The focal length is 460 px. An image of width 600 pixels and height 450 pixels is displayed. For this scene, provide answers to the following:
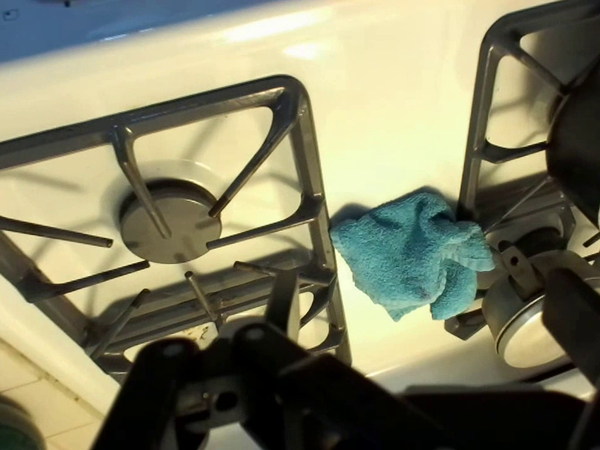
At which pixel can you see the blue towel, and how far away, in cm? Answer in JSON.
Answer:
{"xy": [404, 250], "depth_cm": 45.7}

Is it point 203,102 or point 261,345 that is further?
point 203,102

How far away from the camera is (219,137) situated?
366mm

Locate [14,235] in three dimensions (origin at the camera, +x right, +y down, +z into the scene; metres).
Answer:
(-0.220, 0.009, 0.375)

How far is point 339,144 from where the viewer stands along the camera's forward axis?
1.232 ft

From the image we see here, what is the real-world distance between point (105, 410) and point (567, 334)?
552mm

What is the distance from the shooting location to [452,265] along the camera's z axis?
0.491 m

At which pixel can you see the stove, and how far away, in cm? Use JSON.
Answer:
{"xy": [385, 105], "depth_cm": 35.8}

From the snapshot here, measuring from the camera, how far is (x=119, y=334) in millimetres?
465

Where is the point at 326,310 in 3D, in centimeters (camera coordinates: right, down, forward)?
(3.1, 10.0, 53.3)

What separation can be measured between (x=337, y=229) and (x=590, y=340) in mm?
310

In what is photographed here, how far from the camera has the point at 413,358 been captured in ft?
2.253

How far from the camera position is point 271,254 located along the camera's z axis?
18.61 inches

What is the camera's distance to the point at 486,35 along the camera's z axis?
331 mm

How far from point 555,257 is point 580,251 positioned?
8.3 centimetres

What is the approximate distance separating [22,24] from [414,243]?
1.147 ft

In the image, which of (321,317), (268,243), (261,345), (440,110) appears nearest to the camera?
(261,345)

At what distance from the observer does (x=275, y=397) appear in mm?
100

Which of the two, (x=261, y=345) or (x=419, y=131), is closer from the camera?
(x=261, y=345)
